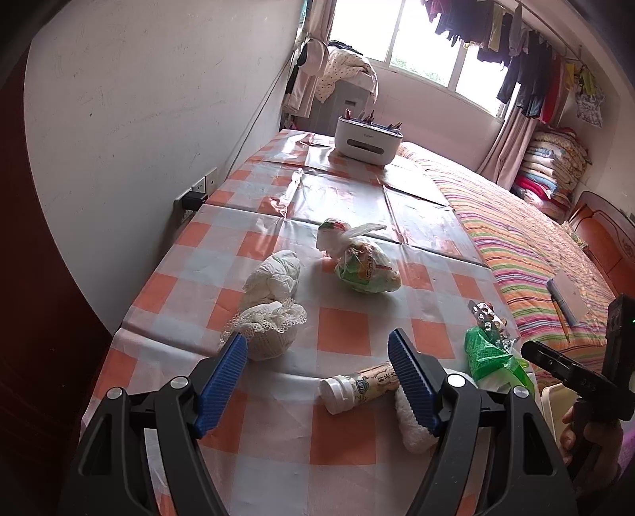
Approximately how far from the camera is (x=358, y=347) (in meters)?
0.24

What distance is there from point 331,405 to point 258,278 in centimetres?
13.6

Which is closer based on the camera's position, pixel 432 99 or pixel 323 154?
pixel 323 154

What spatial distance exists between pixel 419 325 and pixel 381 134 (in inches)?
22.74

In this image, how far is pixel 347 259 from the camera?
0.28 metres

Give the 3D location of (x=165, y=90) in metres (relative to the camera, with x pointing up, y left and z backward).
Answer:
(0.386, 0.326, -0.338)

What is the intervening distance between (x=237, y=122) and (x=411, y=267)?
2.724ft

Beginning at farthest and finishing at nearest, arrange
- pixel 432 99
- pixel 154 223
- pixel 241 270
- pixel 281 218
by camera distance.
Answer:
pixel 432 99
pixel 154 223
pixel 281 218
pixel 241 270

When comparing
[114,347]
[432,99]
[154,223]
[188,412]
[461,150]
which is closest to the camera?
[188,412]

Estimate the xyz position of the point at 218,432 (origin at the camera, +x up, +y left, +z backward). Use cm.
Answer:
(-12.9, 7.8, -15.0)

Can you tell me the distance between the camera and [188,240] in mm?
301

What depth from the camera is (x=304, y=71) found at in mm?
1124

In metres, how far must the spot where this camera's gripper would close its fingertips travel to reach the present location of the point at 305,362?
0.10

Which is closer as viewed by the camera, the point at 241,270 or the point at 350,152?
the point at 241,270

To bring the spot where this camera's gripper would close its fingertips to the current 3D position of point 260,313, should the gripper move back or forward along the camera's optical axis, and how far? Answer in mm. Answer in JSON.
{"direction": "forward", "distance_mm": 49}

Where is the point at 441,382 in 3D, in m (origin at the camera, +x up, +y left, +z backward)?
(-0.043, -0.047, -0.077)

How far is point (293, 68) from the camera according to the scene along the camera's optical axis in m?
1.15

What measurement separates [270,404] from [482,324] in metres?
0.26

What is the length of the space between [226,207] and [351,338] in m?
0.28

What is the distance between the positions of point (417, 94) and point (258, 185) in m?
2.48

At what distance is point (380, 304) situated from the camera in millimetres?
289

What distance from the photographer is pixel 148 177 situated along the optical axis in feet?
1.35

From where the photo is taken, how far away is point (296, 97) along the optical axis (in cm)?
127.7

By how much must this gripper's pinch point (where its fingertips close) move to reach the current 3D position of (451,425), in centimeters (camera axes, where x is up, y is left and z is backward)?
(-1.1, -4.0, 7.7)

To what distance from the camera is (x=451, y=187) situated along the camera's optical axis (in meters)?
0.79

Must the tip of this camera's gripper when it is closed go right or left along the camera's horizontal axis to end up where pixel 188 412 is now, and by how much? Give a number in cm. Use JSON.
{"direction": "left", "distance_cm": 4.3}

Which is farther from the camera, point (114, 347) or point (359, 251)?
point (359, 251)
